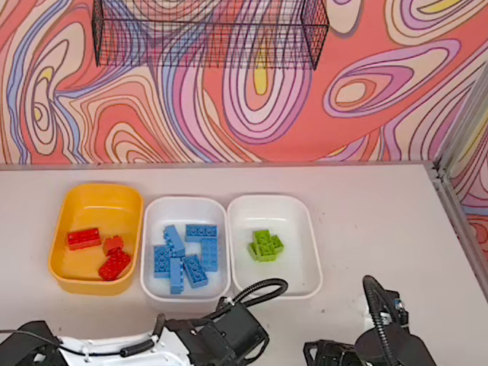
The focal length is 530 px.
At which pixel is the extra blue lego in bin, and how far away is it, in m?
(195, 271), 1.032 m
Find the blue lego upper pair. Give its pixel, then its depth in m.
(174, 247), 1.065 m
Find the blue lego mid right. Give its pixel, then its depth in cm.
(193, 232), 108.9 cm
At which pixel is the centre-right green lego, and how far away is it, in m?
(268, 254), 1.042 m
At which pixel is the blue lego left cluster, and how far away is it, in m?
(161, 256), 1.051 m
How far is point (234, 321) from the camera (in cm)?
71.2
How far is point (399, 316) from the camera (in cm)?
66.3
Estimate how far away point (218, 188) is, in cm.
125.0
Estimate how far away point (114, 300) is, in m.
0.996
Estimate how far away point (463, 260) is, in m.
1.083
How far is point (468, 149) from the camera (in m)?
1.216
